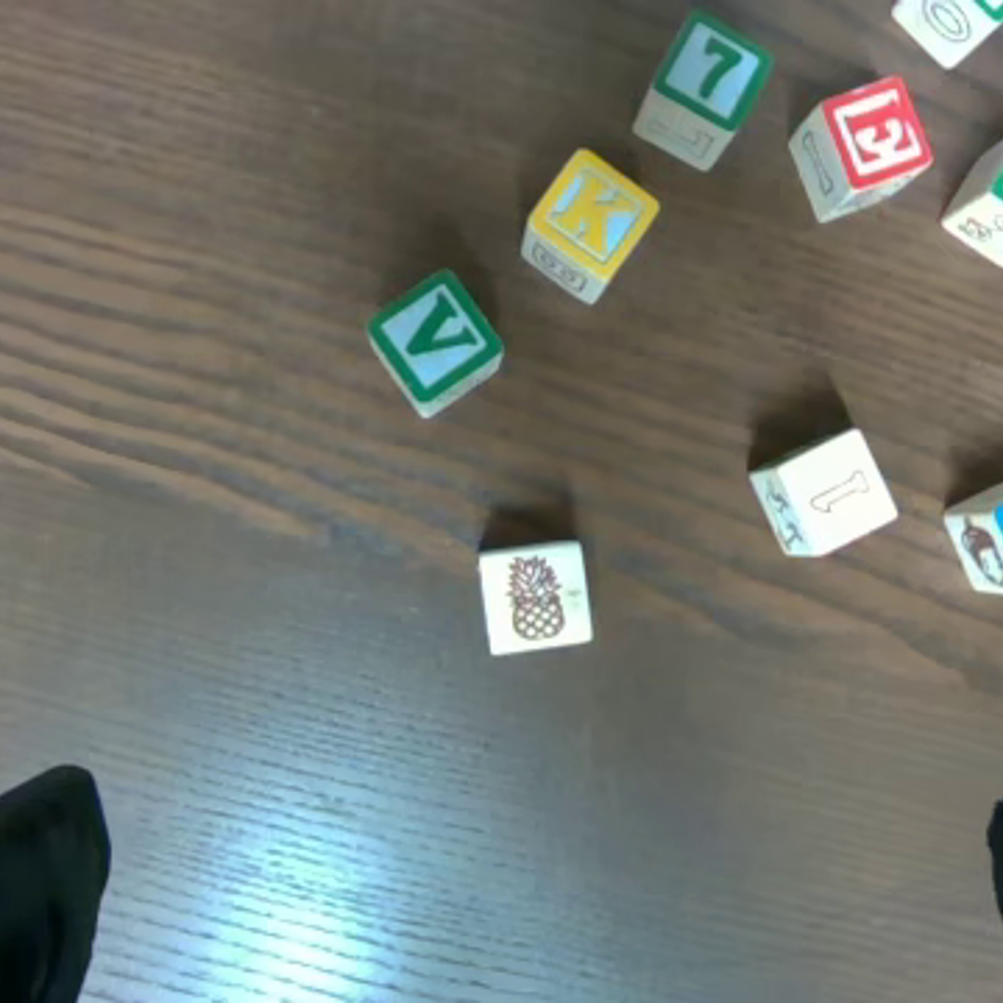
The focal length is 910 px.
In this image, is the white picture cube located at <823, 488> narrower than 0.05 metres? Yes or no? yes
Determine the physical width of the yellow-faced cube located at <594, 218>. 0.031 metres
